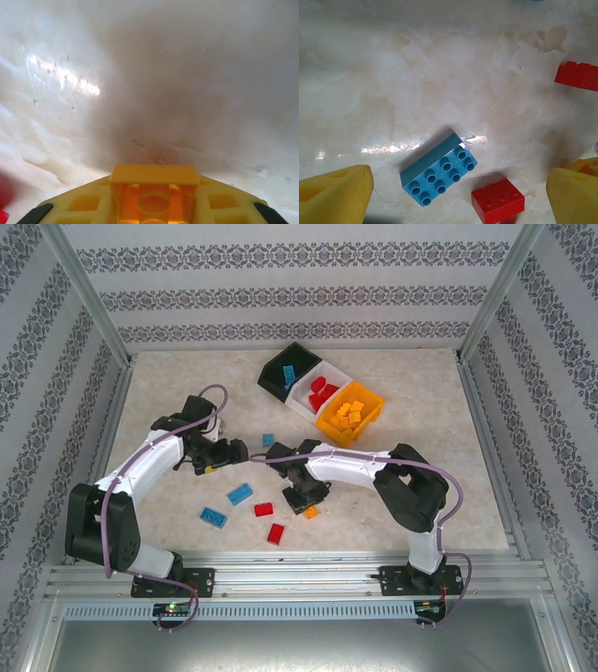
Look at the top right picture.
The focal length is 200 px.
Prompt: Sideways distance, fingertips to the blue brick @ <439, 170>? [centimeters] Roughly is fine. Count right as positive.
Response: -2

Prompt: Still short of the blue brick @ <439, 170> after the jaws advance 15 centimeters straight ahead? Answer yes or no.
Response: No

